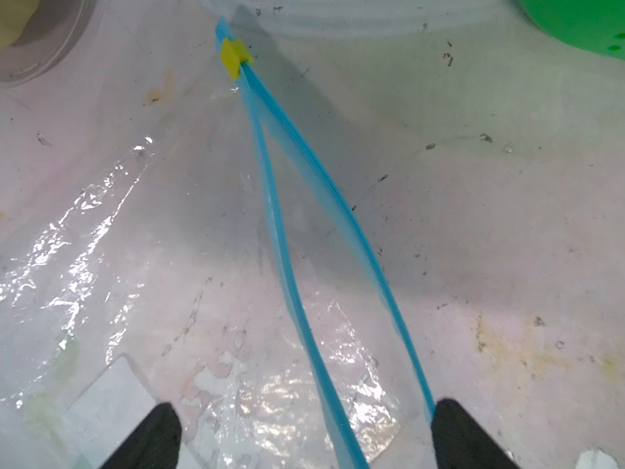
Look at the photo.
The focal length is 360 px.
- tip-to-yellow slider at (233, 55) offset: 1.2 inches to the left, 2.7 inches up and 4.1 inches forward.
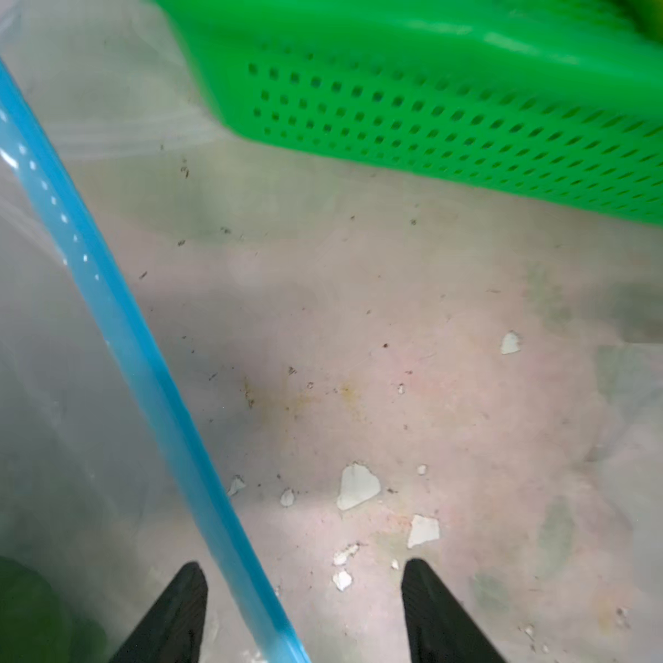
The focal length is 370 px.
- tip-to-basket at (531, 143) offset: 3.3 inches to the right, 3.6 inches up and 3.6 inches forward.
